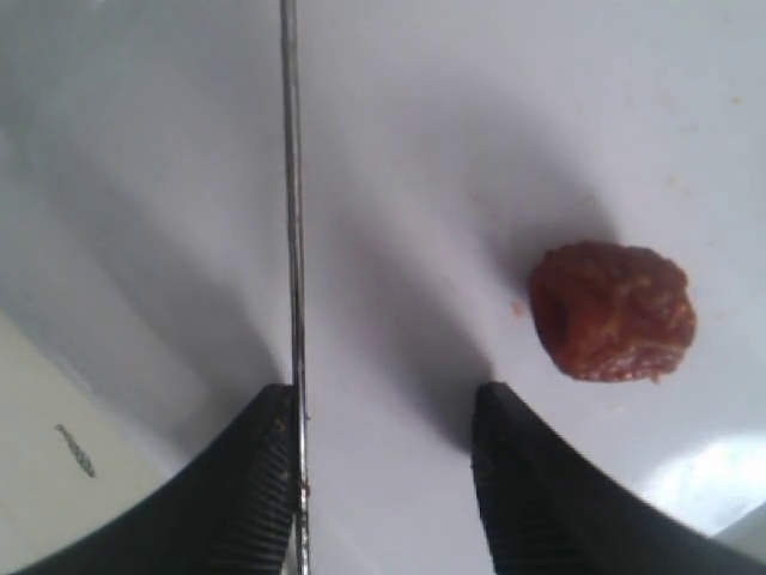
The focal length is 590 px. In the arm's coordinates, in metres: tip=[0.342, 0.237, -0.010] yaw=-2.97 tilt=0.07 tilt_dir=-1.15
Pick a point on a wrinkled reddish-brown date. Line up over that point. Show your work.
Wrinkled reddish-brown date: pixel (615, 320)
Where the gripper would land: (388, 419)
Error right in the picture ~ 0.034 m
Error up in the picture ~ 0.033 m
Picture right, in the arm's axes = (cos(yaw), sin(yaw)) = (cos(-2.97), sin(-2.97)) = (-0.985, -0.171)
Picture up, in the arm's axes = (-sin(yaw), cos(yaw)) = (0.171, -0.985)
Move = error right * picture right + error up * picture up = 0.034 * (-0.985, -0.171) + 0.033 * (0.171, -0.985) = (-0.028, -0.038) m
New position = tip + move = (0.342, 0.237) + (-0.028, -0.038) = (0.314, 0.199) m
Distance to move = sqrt((-0.028)**2 + (-0.038)**2) = 0.047 m
Lined up before the move (within 0.02 m)? 0.047 >= 0.02, so no
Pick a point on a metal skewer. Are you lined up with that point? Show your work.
Metal skewer: pixel (296, 244)
Where the gripper would land: (388, 419)
Error right in the picture ~ -0.019 m
Error up in the picture ~ 0.037 m
Picture right, in the arm's axes = (cos(yaw), sin(yaw)) = (cos(-2.97), sin(-2.97)) = (-0.985, -0.171)
Picture up, in the arm's axes = (-sin(yaw), cos(yaw)) = (0.171, -0.985)
Move = error right * picture right + error up * picture up = -0.019 * (-0.985, -0.171) + 0.037 * (0.171, -0.985) = (0.025, -0.033) m
New position = tip + move = (0.342, 0.237) + (0.025, -0.033) = (0.367, 0.204) m
Distance to move = sqrt(0.025**2 + (-0.033)**2) = 0.041 m
Lined up (within 0.02 m)? 0.041 >= 0.02, so no
